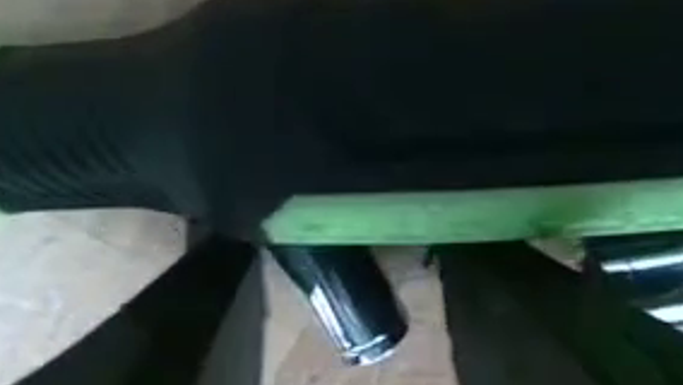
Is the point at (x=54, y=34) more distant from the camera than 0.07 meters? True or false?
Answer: True.
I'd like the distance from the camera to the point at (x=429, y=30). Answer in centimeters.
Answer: I'd estimate 6.9 centimeters.
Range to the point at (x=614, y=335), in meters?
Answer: It's roughly 0.072 meters from the lens.
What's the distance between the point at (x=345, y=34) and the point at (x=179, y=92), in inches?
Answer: About 0.6 inches, straight-line.
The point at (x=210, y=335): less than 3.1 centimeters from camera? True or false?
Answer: False.
